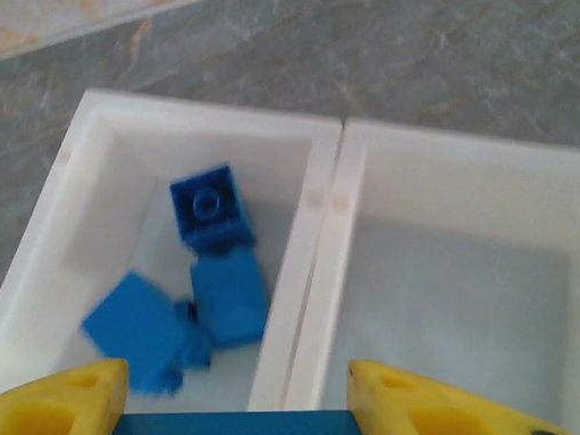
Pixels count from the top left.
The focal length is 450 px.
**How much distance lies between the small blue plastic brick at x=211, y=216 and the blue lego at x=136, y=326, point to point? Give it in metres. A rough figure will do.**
Around 0.06 metres.

